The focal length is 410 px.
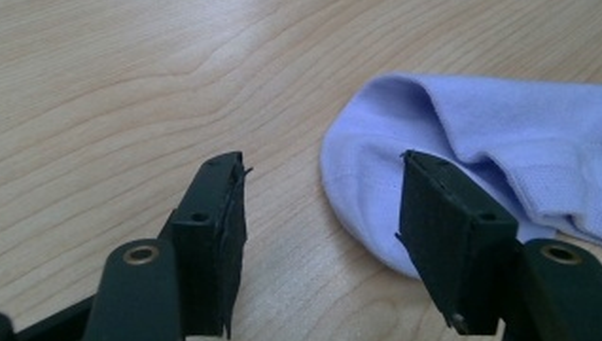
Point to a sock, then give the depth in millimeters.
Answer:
(521,152), 141 millimeters

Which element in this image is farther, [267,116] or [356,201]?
[267,116]

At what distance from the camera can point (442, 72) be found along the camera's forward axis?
183 millimetres

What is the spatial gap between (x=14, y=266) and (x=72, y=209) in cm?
2.3

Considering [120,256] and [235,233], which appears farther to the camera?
[235,233]

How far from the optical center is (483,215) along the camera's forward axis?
7.3 cm

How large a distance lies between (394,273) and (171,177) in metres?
0.080

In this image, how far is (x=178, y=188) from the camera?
5.46 inches

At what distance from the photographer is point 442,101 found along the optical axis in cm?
14.4

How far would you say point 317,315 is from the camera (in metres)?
0.120

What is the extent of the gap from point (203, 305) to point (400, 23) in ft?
0.561

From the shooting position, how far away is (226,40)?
18.2cm

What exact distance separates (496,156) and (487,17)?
0.342 ft

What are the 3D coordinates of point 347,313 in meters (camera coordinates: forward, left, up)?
(0.121, -0.013, -0.042)

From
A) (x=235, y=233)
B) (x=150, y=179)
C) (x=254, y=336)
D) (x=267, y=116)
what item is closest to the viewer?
(x=235, y=233)

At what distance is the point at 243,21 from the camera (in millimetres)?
191

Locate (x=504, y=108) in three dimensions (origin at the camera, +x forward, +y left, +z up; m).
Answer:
(0.153, -0.074, 0.022)

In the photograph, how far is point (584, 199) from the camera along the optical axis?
0.132 metres
